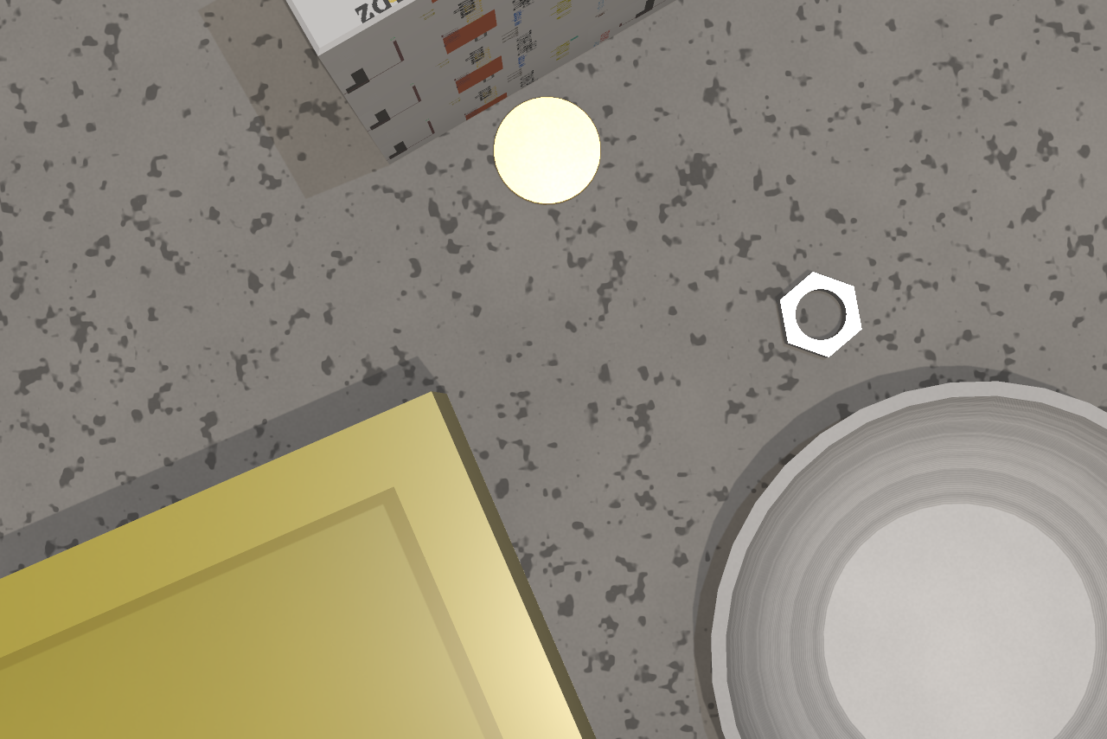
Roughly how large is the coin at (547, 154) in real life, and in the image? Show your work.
Real size ≈ 2.3 cm
Edges: (547, 96), (547, 204)
Size in the image = 204 - 96 = 108 px
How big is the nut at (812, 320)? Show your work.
Real size ≈ 1.9 cm
Edges: (785, 344), (852, 286)
Size in the image = √((852 - 785)² + (344 - 286)²) = 89 px
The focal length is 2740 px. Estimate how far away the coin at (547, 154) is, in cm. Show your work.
Distance from the camera = focal length · real size / size in the image = 2740 · 2.3 / 108 = 58.4 cm
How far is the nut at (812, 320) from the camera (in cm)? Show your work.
Distance from the camera = focal length · real size / size in the image = 2740 · 1.9 / 89 = 58.5 cm
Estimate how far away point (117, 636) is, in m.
0.589
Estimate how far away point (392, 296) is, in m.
0.593
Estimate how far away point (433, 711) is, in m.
0.588
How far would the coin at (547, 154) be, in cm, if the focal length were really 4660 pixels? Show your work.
Distance from the camera = focal length · real size / size in the image = 4660 · 2.3 / 108 = 99.2 cm
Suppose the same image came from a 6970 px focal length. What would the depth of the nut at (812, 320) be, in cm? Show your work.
Distance from the camera = focal length · real size / size in the image = 6970 · 1.9 / 89 = 148.8 cm
